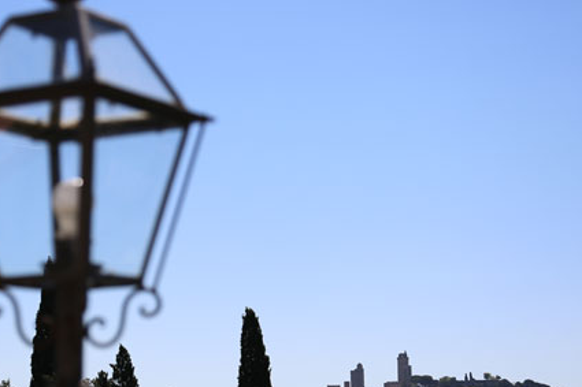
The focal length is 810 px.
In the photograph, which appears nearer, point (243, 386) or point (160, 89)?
point (160, 89)

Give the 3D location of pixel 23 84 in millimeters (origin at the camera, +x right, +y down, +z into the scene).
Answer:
(-734, -301, 2205)

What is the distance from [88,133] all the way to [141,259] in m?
0.45

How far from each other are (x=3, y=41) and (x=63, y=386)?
99 cm

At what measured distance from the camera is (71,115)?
7.37 feet

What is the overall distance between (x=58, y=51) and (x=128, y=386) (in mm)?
35008

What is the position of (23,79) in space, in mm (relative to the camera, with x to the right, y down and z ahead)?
(-735, -313, 2211)

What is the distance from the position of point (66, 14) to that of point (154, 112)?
372 millimetres

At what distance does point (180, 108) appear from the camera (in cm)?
244

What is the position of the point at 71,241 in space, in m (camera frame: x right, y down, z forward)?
(-0.61, 0.13, 2.22)

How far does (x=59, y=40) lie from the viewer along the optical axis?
7.34ft

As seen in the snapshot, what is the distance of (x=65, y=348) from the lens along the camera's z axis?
2.08 metres

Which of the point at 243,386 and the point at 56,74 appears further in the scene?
the point at 243,386

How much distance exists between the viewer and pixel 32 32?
7.45 ft

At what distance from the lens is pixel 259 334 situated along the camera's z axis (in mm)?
30609

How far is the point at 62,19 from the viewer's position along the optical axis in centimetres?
229

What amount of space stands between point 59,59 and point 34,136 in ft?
0.82

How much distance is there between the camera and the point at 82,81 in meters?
2.12

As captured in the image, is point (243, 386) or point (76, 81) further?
point (243, 386)

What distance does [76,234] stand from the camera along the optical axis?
2.20m

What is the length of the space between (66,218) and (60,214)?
0.02 metres
